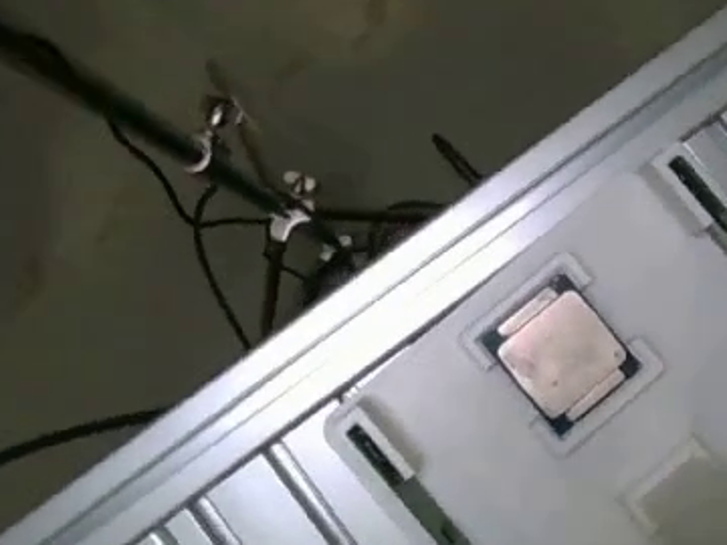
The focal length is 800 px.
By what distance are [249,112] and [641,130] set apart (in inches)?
39.07

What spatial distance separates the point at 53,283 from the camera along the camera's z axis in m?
1.28

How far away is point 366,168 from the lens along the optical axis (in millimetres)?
1229

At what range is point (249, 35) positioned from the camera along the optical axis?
4.205 ft

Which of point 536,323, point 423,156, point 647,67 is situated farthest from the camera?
point 423,156

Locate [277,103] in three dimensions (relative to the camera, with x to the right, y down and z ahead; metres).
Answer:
(-0.129, -0.260, 1.264)

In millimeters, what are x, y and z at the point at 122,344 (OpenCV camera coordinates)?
(-361, 109, 1255)

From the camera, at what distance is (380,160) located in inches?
48.34

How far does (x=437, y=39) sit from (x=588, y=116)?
0.94 m

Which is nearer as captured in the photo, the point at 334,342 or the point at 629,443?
the point at 629,443

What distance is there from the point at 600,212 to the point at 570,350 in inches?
2.45

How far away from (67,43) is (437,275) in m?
1.14

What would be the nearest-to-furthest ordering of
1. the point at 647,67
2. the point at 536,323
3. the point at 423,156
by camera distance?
the point at 536,323, the point at 647,67, the point at 423,156

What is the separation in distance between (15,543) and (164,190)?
0.96 m

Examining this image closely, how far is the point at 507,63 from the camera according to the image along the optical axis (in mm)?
1217

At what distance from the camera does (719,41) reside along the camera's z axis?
33.6 centimetres

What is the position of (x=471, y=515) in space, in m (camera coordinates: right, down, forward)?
(0.045, 0.102, 0.328)

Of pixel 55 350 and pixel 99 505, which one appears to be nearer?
pixel 99 505

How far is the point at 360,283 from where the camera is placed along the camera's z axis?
0.35 metres

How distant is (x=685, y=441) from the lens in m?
0.32

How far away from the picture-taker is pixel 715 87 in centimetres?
33.6

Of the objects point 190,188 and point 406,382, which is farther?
point 190,188

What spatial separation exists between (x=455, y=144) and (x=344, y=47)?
234 mm
